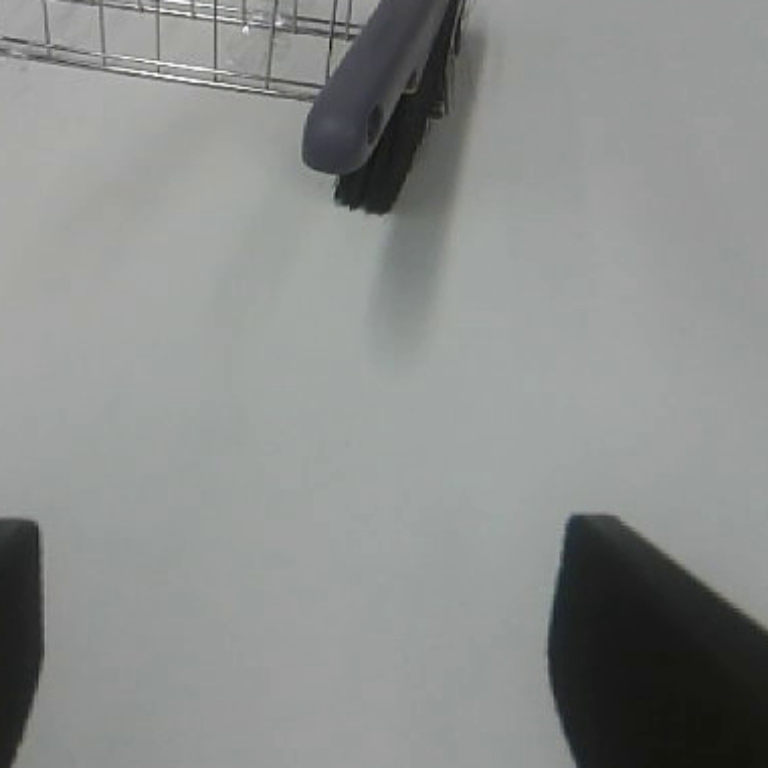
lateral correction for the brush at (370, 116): Right.
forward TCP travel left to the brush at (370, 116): 31.9 centimetres.
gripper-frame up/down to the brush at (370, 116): Up by 0.4 centimetres.
